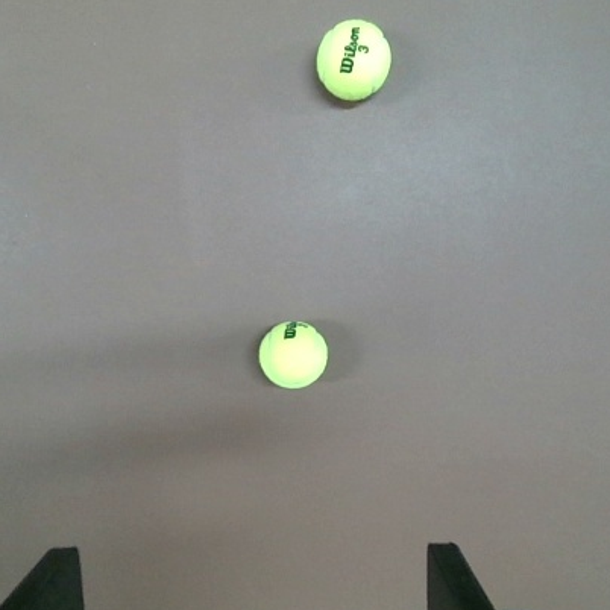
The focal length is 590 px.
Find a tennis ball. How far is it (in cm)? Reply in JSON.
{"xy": [355, 50], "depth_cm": 51.7}
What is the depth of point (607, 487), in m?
0.641
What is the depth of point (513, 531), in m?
0.655
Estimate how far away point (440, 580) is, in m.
0.134
